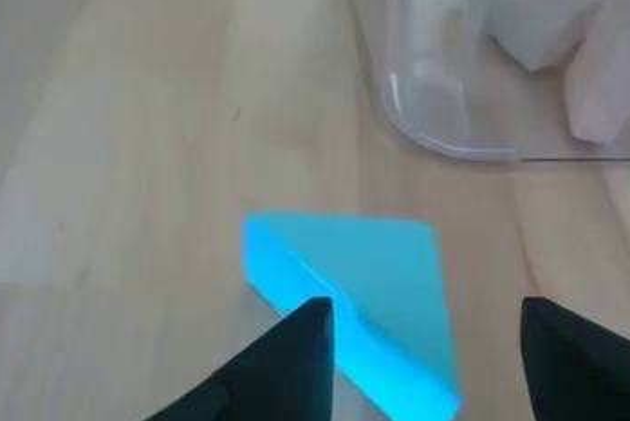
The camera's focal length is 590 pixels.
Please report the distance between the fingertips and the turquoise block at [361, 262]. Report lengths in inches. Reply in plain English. From the fingertips, the distance to the turquoise block at [361, 262] comes to 1.0 inches.
